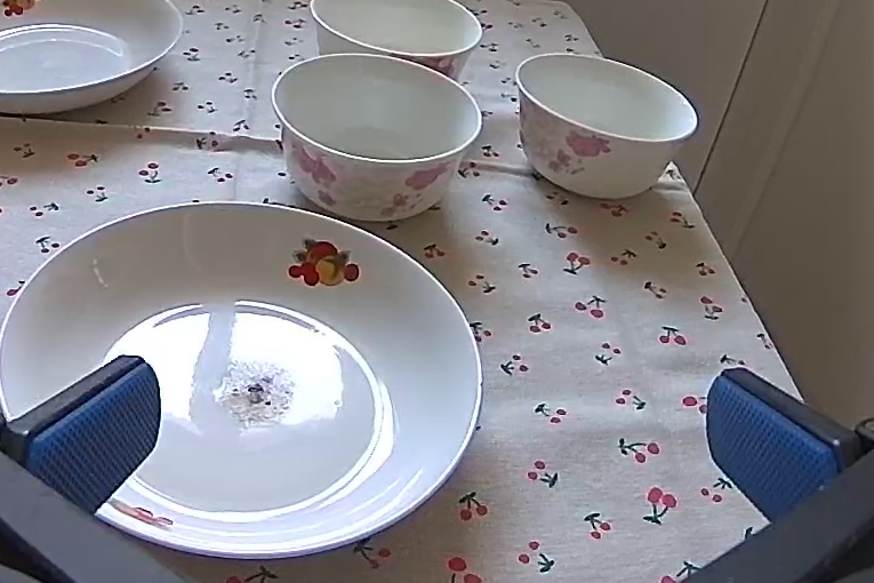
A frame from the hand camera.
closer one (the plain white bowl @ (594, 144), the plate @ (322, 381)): The plate
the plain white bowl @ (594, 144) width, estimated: 9.2 cm
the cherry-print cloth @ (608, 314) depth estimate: 41.1 cm
